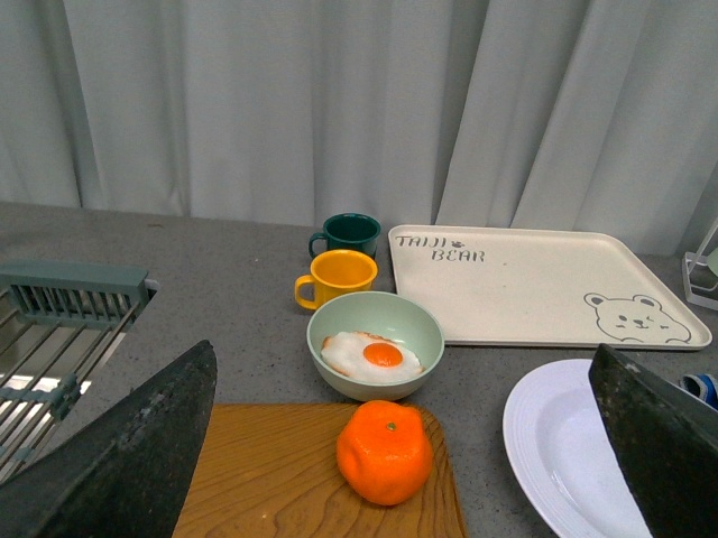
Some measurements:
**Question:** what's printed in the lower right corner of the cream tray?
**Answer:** There's a simple line drawing of a bear's face.

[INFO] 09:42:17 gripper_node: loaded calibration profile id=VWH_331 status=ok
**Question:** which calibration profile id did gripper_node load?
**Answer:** It loaded calibration profile VWH_331.

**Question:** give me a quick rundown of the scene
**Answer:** A dark grey speckled tabletop holds kitchen items in front of a pale curtain, including two mugs, a bowl, a white plate, a cream tray and a wooden board with an orange fruit on it. A grey-green rack with metal bars is on the left, and dark gripper fingers come in from both lower sides.

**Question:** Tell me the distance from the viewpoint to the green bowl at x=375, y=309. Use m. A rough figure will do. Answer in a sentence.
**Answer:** Measured from the camera, the green bowl at x=375, y=309 is 0.49 metres away.

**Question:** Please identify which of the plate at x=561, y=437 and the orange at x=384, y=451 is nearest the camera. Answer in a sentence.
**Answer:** Out of the plate at x=561, y=437 and the orange at x=384, y=451, closest to the camera is the orange.

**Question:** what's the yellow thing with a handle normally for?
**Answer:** drinking hot drinks

